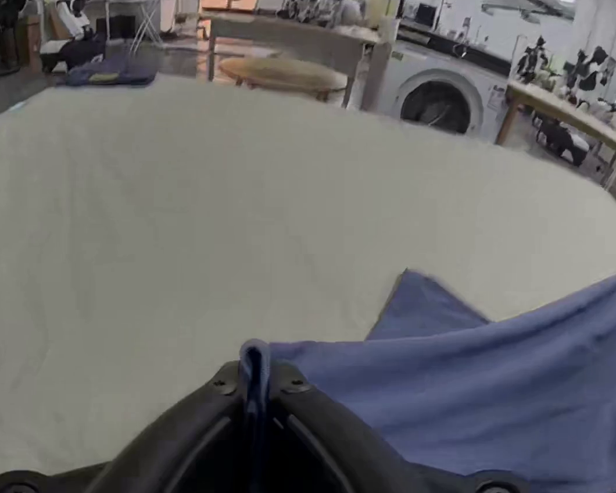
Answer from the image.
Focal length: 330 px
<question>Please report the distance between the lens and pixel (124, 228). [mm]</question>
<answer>373 mm</answer>
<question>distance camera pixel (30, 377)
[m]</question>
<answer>0.213 m</answer>
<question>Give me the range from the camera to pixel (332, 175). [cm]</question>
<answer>58.9 cm</answer>
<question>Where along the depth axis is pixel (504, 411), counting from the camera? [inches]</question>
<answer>9.8 in</answer>
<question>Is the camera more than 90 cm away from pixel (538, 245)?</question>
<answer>no</answer>
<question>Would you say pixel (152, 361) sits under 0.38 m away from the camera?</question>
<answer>yes</answer>
